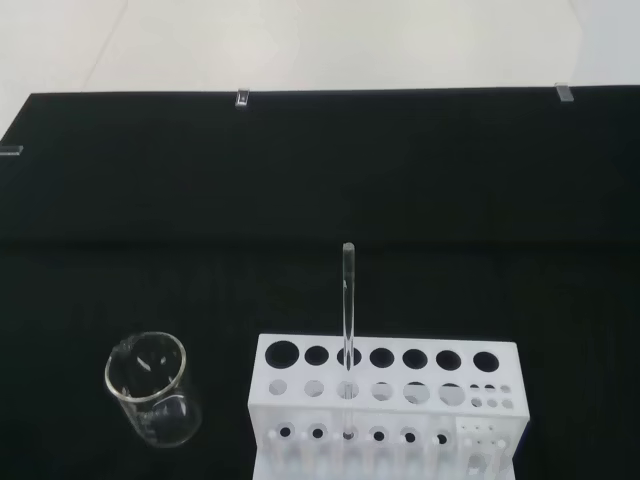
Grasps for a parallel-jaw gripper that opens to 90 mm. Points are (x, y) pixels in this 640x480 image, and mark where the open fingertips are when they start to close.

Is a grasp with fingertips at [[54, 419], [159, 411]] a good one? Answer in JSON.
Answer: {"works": false, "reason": "finger_hits_object"}

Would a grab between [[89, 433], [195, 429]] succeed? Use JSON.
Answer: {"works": false, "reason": "slips"}

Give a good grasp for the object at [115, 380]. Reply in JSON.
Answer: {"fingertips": [[101, 404], [199, 357]]}

